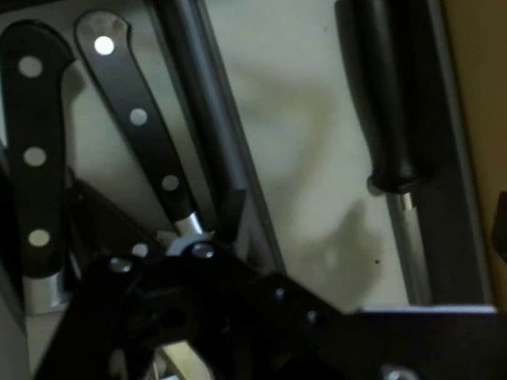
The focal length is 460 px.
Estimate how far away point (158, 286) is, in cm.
11.0
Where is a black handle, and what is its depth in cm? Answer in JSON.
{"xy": [34, 52], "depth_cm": 16.4}
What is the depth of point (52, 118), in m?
0.170
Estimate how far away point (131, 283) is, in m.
0.101
